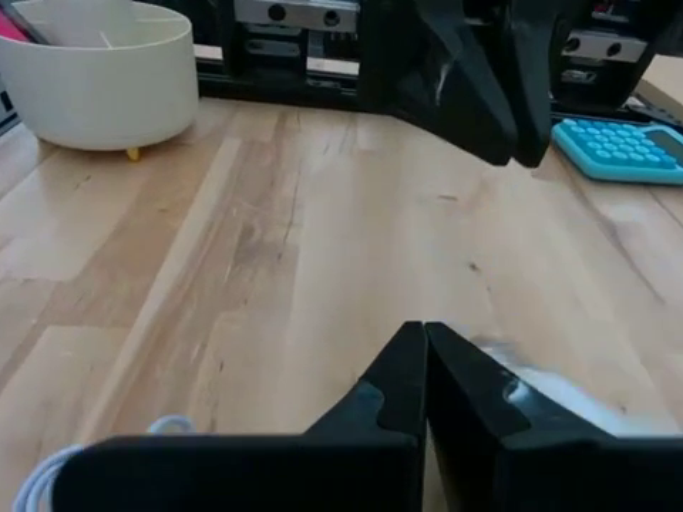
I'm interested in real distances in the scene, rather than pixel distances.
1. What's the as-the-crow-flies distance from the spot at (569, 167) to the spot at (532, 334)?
Roughly 27.6 centimeters.
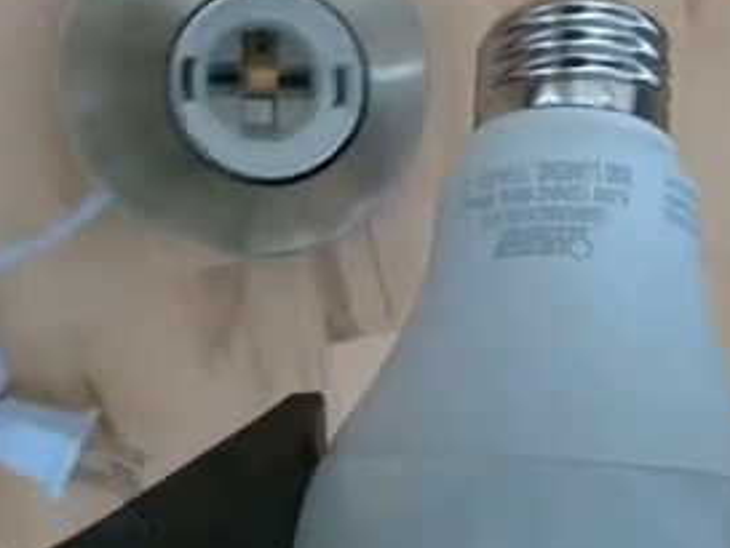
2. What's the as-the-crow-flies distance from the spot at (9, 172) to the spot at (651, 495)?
Roughly 21.7 centimeters.
